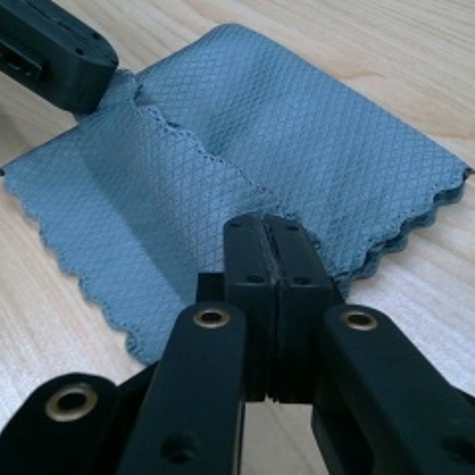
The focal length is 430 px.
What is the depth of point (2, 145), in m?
0.184
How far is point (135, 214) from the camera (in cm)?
14.8
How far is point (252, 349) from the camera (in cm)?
7.9
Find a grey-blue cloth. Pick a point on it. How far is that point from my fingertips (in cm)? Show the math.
Where the fingertips would meet: at (258, 270), depth: about 11.2 cm
Grey-blue cloth: at (230, 133), depth: about 15.9 cm
Ahead = object depth - fingertip depth = 15.9 - 11.2 = 4.7 cm
Right of the fingertips: about -0.7 cm
Down from the fingertips: about -4.7 cm
Distance = sqrt(ahead^2 + right^2 + down^2) = sqrt(4.7^2 + (-0.7)^2 + (-4.7)^2) = 6.7 cm
